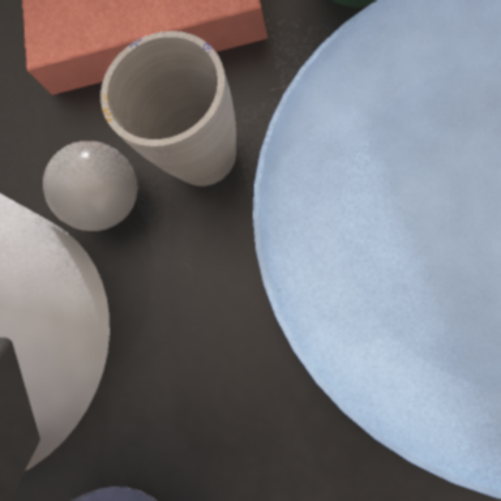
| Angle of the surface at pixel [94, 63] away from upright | 0 degrees |
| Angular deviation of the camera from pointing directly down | 18 degrees |
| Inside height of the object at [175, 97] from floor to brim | 0.056 m |
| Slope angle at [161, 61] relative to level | 86 degrees |
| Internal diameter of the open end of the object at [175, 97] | 0.043 m |
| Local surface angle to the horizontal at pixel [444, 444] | 34 degrees |
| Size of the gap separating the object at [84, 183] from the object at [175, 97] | 0.011 m |
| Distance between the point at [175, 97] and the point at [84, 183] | 0.056 m |
